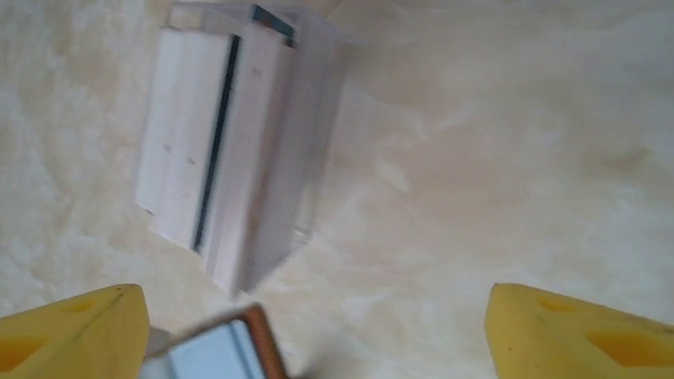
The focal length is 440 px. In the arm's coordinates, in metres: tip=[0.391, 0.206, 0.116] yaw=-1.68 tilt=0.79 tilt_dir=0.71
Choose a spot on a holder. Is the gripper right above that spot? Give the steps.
Holder: at (219, 371)
Going straight down, the gripper lands at: (468, 237)
Offset right in the image: about -0.132 m
Offset up in the image: about -0.084 m
Image right, in the arm's axes = (cos(yaw), sin(yaw)) = (cos(-1.68), sin(-1.68)) = (-0.109, -0.994)
Image up, in the arm's axes = (-sin(yaw), cos(yaw)) = (0.994, -0.109)
Move = offset right * image right + offset up * image up = -0.132 * (-0.109, -0.994) + (-0.084) * (0.994, -0.109) = (-0.069, 0.140) m
Goal = tip + move = (0.391, 0.206) + (-0.069, 0.140) = (0.322, 0.346) m
Distance to move = sqrt((-0.069)^2 + 0.140^2) = 0.156 m
Lined up (within 0.02 m)? 0.156 >= 0.02, so no
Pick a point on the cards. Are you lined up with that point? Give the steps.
Cards: at (242, 151)
Going straight down, the gripper lands at: (468, 237)
Offset right in the image: about -0.047 m
Offset up in the image: about 0.034 m
Image right, in the arm's axes = (cos(yaw), sin(yaw)) = (cos(-1.68), sin(-1.68)) = (-0.109, -0.994)
Image up, in the arm's axes = (-sin(yaw), cos(yaw)) = (0.994, -0.109)
Move = offset right * image right + offset up * image up = -0.047 * (-0.109, -0.994) + 0.034 * (0.994, -0.109) = (0.039, 0.043) m
Goal = tip + move = (0.391, 0.206) + (0.039, 0.043) = (0.430, 0.249) m
Distance to move = sqrt(0.039^2 + 0.043^2) = 0.058 m
Lined up (within 0.02 m)? 0.058 >= 0.02, so no
